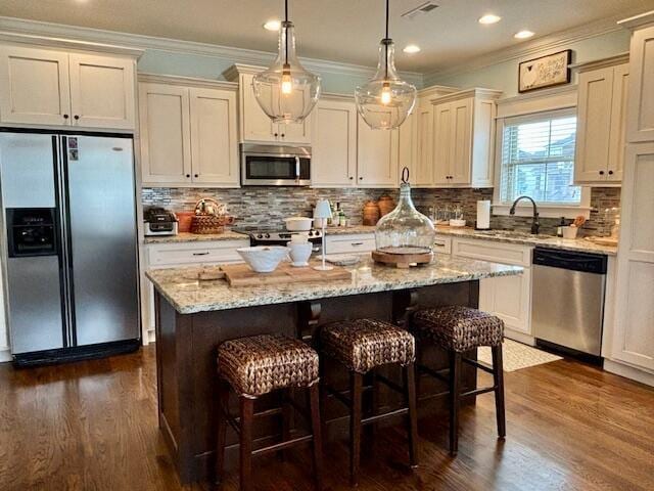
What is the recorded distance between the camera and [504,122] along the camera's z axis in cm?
498

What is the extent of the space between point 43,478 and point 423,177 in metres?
4.54

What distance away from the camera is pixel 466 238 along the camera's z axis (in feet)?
15.5

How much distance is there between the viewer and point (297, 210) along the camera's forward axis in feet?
17.6

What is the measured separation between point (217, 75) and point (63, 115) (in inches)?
62.7

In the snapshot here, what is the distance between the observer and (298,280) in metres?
2.32

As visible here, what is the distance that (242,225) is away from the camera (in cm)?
507

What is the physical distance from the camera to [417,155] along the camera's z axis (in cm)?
568

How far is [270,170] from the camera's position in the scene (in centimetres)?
486

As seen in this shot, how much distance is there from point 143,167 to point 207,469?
2.92 m

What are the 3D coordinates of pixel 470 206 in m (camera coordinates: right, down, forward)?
(1.62, -0.44, 5.46)

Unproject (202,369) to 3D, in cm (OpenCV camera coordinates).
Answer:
(-57, 57, 224)

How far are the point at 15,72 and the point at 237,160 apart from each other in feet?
6.16

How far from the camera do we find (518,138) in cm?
491

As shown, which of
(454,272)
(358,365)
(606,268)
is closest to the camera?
(358,365)

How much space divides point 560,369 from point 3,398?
12.7 ft

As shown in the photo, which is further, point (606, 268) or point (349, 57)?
point (349, 57)

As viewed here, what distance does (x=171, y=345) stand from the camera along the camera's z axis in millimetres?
2326

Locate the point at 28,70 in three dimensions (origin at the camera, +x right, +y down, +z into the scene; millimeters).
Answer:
(-2230, -1308, 3615)

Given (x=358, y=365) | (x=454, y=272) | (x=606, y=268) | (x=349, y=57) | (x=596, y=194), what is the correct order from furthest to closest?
(x=349, y=57)
(x=596, y=194)
(x=606, y=268)
(x=454, y=272)
(x=358, y=365)

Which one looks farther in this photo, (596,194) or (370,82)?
(596,194)

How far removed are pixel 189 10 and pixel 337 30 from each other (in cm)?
124

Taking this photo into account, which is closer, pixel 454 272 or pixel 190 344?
pixel 190 344
